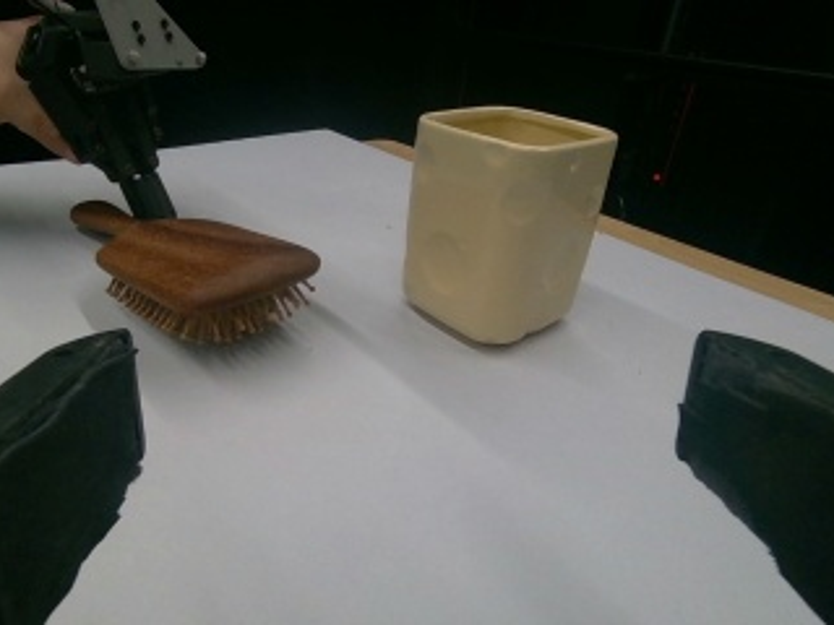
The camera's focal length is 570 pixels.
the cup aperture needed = 98 mm
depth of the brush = 259 mm
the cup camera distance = 250 mm
